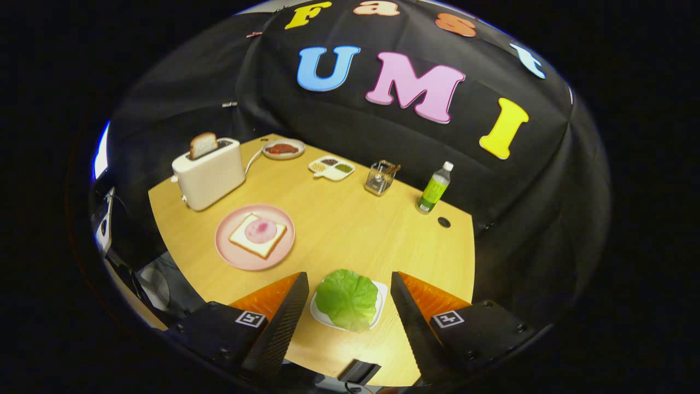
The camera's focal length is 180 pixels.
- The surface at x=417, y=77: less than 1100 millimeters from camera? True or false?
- true
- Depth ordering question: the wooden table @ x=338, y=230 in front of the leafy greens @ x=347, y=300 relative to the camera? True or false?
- false
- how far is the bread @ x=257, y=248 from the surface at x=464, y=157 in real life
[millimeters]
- It's about 768 millimeters.
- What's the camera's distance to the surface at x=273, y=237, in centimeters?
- Looks like 35.7 centimeters.
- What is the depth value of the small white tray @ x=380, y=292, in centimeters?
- It's roughly 31.8 centimeters from the lens.
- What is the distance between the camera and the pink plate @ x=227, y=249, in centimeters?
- Estimated at 31.4 centimeters.
